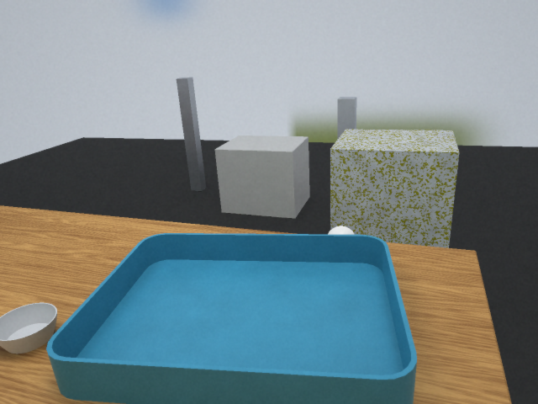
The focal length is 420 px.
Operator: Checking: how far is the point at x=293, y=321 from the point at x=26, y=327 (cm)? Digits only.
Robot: 31.1
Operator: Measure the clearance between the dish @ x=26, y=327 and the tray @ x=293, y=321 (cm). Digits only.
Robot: 3.8
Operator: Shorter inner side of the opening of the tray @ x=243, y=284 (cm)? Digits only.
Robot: 24.8
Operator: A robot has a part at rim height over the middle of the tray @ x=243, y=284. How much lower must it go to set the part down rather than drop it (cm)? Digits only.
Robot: 4.1
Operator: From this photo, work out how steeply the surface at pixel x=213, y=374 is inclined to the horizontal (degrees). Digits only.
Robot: 88
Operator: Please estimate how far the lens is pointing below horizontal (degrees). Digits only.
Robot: 21
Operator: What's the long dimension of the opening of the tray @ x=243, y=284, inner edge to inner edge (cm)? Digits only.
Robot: 32.7
